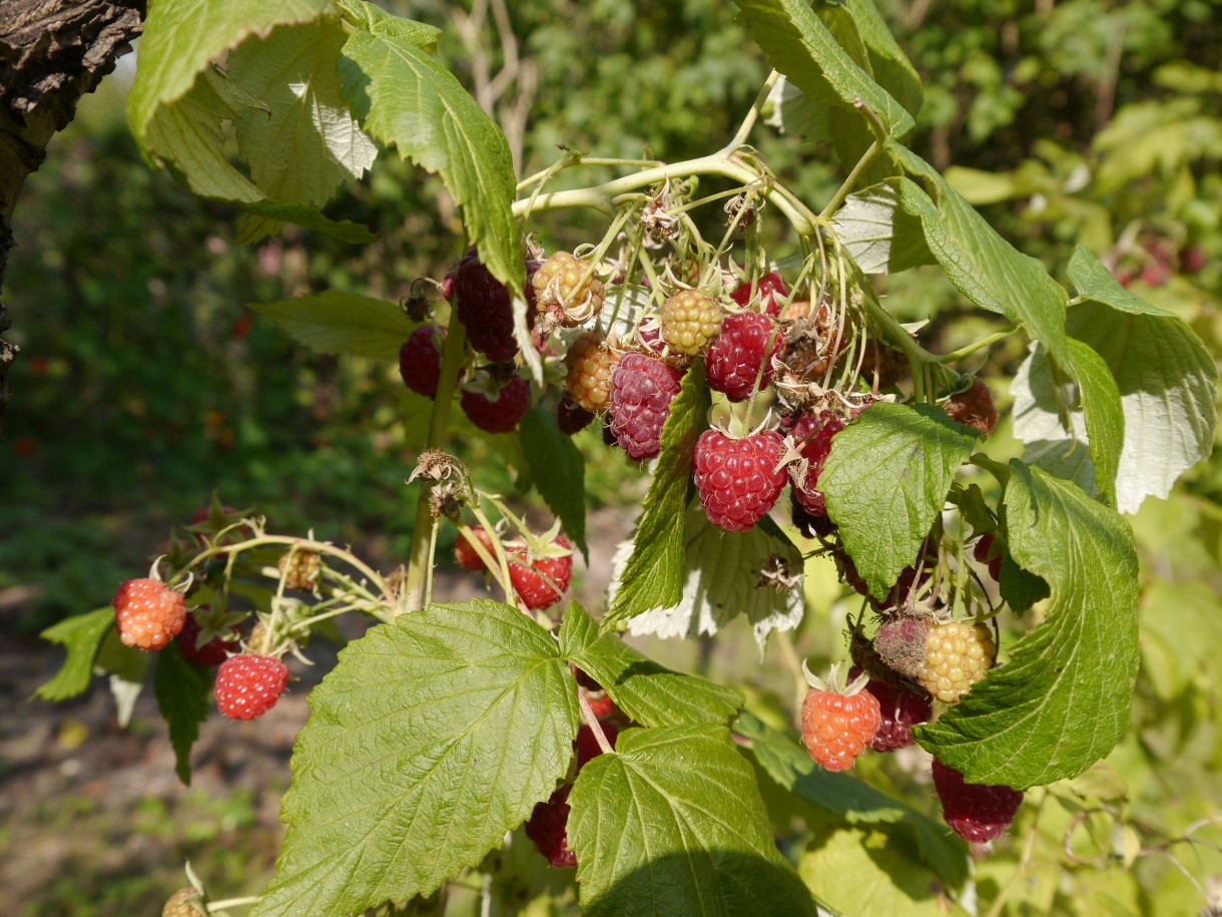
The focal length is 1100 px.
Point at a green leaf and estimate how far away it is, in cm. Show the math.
Pixel: (1060, 650)
Endpoints: (1018, 788), (1089, 499)
Size in pixels = sqrt((1089 - 1018)^2 + (788 - 499)^2) = 298 px
Physical size ≈ 5.5 cm
Depth = focal length * physical size / size in pixels = 1100 * 5.5 / 298 = 20.3 cm
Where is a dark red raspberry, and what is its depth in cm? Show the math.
Pixel: (642, 402)
Endpoints: (637, 460), (645, 356)
Size in pixels = sqrt((645 - 637)^2 + (460 - 356)^2) = 104 px
Physical size ≈ 2.1 cm
Depth = focal length * physical size / size in pixels = 1100 * 2.1 / 104 = 22.2 cm
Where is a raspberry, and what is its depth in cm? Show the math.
Pixel: (487, 309)
Endpoints: (467, 252), (506, 360)
Size in pixels = sqrt((506 - 467)^2 + (360 - 252)^2) = 115 px
Physical size ≈ 2.3 cm
Depth = focal length * physical size / size in pixels = 1100 * 2.3 / 115 = 22.0 cm
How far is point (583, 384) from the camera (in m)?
0.24
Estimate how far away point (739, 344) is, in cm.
22.0
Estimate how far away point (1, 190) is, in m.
0.22
